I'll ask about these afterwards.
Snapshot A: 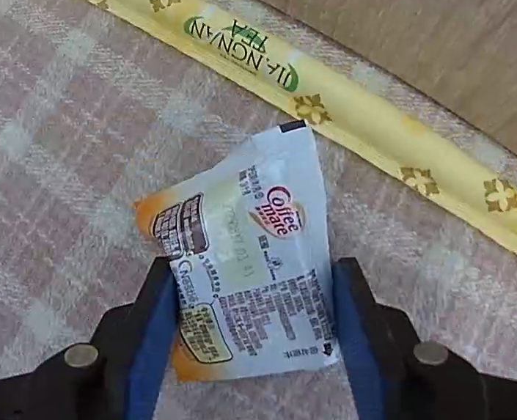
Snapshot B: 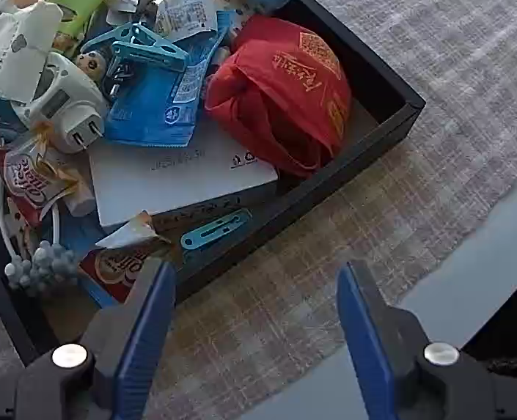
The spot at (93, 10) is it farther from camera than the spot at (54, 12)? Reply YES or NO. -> YES
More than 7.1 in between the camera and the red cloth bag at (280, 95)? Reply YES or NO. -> YES
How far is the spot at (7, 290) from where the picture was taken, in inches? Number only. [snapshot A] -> 5.2
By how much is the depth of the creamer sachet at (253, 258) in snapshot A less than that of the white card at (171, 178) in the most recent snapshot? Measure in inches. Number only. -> 7.2
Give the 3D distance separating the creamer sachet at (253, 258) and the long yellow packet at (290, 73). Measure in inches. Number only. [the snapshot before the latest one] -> 2.2
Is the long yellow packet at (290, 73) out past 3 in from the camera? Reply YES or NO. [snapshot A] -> YES
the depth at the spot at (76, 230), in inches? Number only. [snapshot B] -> 12.0
